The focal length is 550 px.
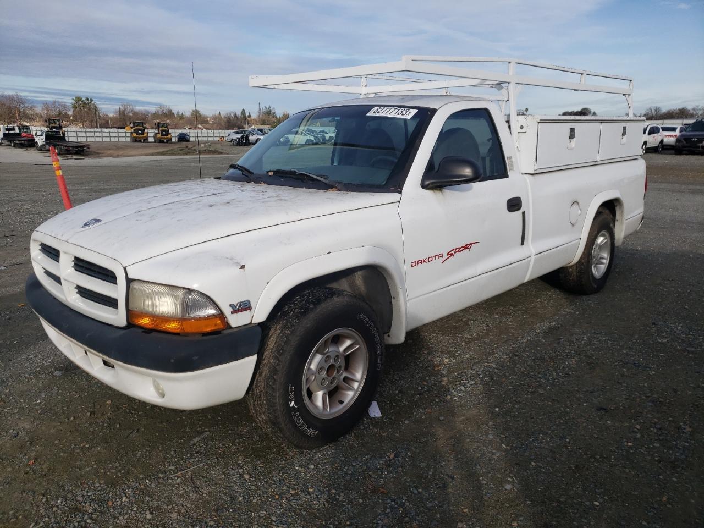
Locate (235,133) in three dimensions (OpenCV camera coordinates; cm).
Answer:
(-1114, -1246, 5259)

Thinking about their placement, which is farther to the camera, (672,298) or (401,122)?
(672,298)

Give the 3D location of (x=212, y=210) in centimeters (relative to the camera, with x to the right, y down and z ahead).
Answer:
(-74, -28, 291)

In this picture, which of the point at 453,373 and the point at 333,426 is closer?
the point at 333,426

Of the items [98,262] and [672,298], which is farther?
[672,298]

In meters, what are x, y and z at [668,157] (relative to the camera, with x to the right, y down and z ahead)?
(15.68, -5.27, 27.20)

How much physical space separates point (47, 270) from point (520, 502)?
2.82m

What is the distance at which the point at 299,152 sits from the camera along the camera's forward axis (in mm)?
3912

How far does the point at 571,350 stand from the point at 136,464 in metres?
3.13

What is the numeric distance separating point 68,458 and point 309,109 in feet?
9.67

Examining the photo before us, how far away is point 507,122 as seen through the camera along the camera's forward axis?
4.45 metres

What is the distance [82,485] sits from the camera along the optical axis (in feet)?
8.75

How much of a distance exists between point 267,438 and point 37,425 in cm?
134

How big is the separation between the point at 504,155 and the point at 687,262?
157 inches

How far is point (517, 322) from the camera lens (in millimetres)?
4812

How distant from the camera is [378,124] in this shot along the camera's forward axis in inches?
146

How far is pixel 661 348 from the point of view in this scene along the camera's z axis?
420cm

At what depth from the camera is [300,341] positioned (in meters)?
2.63

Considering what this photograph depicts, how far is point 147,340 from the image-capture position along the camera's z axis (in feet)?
8.02

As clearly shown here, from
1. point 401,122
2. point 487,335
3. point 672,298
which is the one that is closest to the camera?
point 401,122

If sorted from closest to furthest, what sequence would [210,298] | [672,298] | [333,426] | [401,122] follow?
1. [210,298]
2. [333,426]
3. [401,122]
4. [672,298]

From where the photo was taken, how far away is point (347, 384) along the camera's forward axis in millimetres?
3092

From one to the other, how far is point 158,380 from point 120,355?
0.20m
